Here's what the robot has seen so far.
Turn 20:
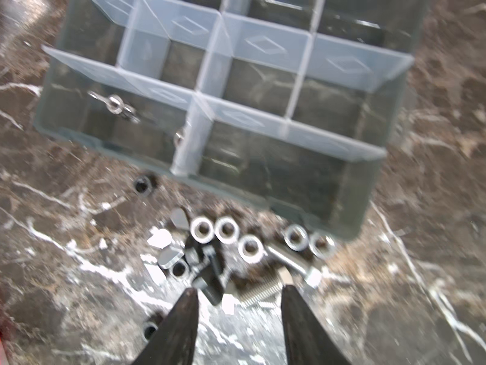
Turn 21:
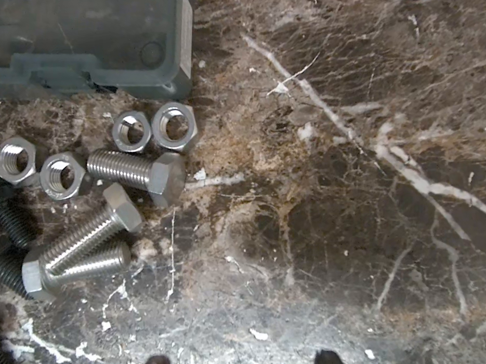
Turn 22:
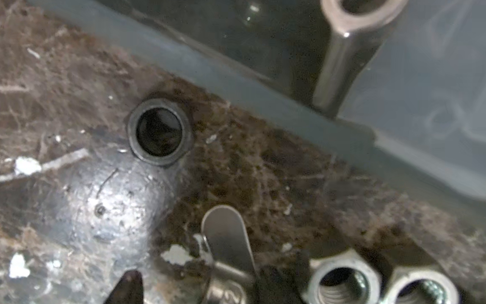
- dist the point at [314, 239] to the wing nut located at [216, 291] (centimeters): 4
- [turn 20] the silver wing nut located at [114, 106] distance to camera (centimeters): 21
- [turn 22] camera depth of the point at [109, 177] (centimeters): 10
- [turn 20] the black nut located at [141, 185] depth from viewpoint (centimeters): 22
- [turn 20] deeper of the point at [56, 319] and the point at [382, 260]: point at [56, 319]
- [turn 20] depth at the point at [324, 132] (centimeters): 15
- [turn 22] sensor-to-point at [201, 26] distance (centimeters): 9
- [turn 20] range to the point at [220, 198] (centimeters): 21
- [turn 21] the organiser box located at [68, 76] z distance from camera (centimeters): 16
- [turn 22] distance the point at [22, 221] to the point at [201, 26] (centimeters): 10
